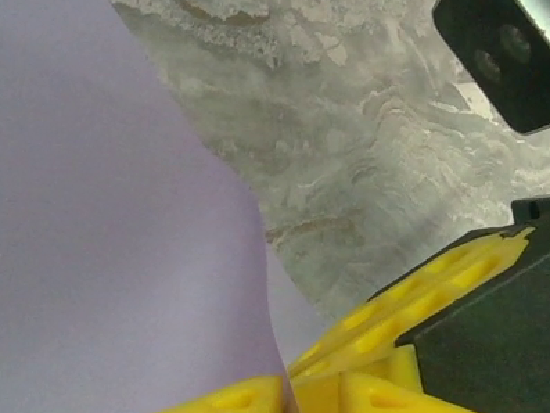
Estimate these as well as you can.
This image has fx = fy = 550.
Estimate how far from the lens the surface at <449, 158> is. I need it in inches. 10.0 inches
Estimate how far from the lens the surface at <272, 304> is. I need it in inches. 6.6 inches
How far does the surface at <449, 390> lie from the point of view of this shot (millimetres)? 91 millimetres
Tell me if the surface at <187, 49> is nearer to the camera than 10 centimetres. no
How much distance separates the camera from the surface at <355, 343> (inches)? 4.5 inches
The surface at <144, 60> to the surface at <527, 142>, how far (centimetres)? 24.8 centimetres
